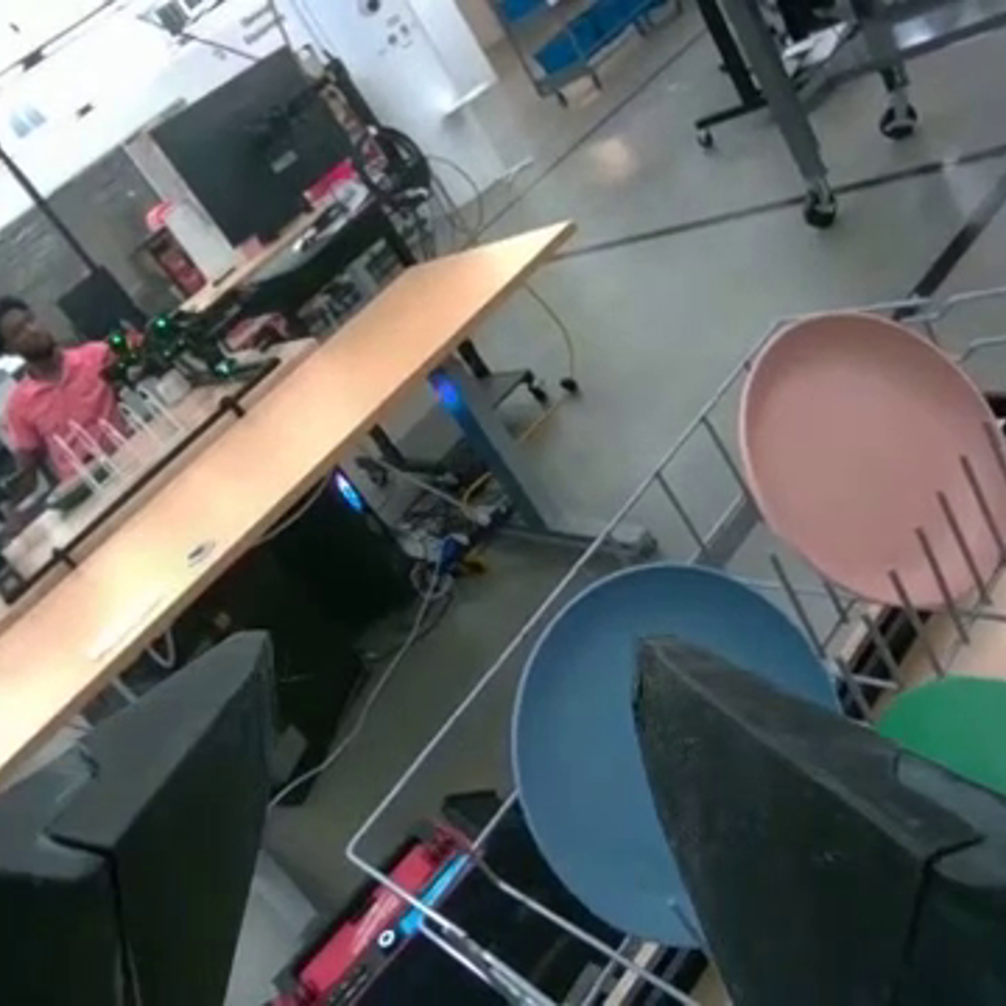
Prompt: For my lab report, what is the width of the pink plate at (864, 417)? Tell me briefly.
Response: 19.8 cm or so.

